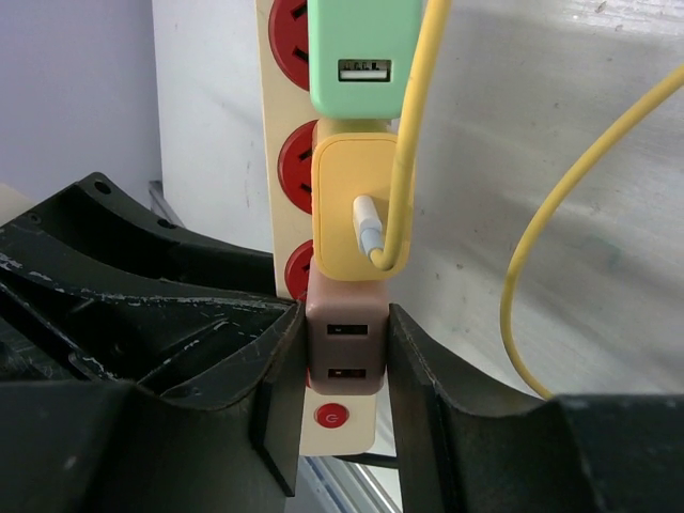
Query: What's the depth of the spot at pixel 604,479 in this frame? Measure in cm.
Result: about 3.0 cm
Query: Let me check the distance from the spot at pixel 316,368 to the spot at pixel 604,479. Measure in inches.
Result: about 4.4 in
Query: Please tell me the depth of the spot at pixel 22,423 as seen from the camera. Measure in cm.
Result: about 3.2 cm
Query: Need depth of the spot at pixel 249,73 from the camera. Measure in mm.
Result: about 324 mm
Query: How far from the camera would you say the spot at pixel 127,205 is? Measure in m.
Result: about 0.200 m
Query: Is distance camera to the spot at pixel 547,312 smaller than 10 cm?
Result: no
